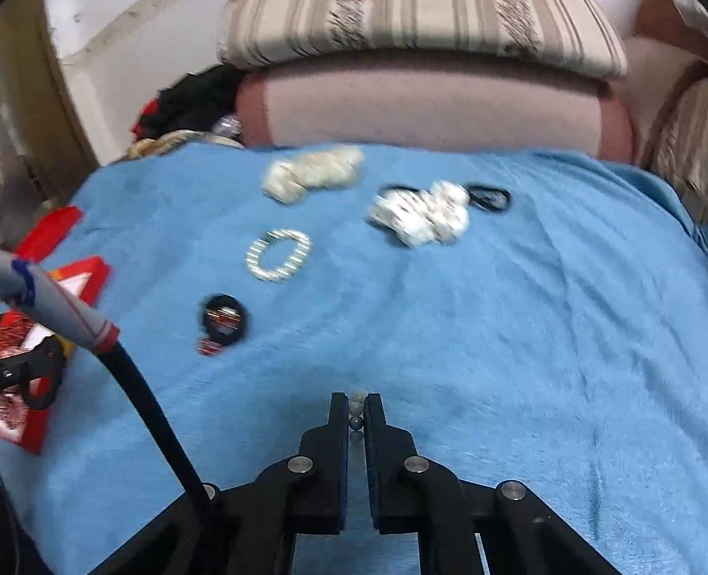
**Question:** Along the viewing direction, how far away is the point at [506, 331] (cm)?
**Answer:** 21.8 cm.

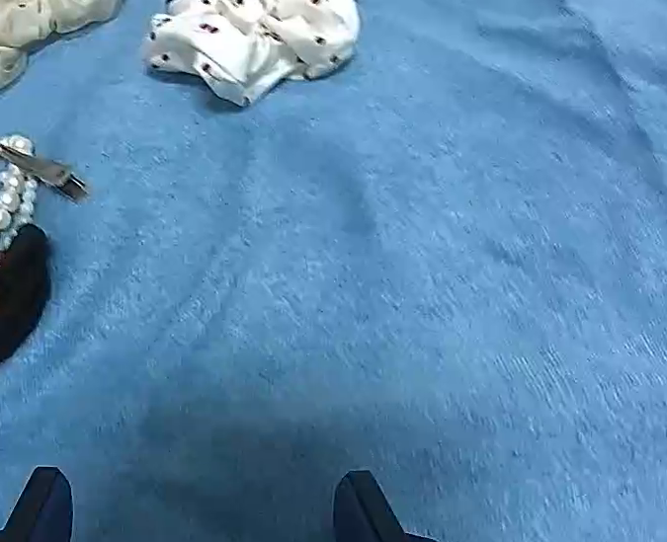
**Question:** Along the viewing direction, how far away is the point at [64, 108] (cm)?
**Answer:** 26.6 cm.

